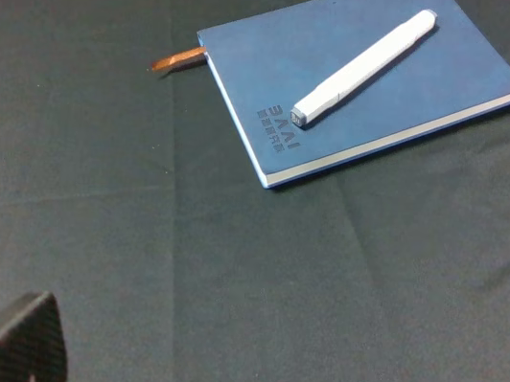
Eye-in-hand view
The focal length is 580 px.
I'm about to grab the white pen at (404, 36). How wide is it, in inches?
roughly 0.7 in
Work out how far the blue notebook at (267, 58) is from the camera's viewpoint. [inches]
roughly 17.5 in
